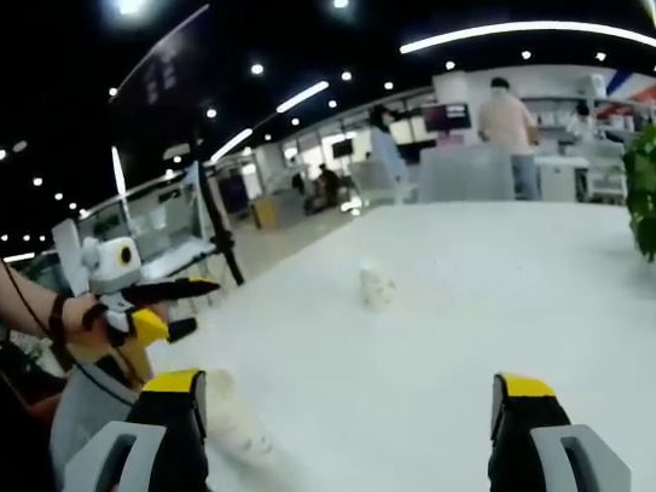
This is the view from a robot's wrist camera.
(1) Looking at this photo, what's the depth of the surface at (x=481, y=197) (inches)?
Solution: approx. 36.9 inches
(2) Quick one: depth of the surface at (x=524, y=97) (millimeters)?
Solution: approx. 3027 millimeters
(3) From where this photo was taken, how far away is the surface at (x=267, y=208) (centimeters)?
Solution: approx. 517.1 centimeters
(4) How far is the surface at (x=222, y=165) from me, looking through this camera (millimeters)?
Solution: approx. 5390 millimeters
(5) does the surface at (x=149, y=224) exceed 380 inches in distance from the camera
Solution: no
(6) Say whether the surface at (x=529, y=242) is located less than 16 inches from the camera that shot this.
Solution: no
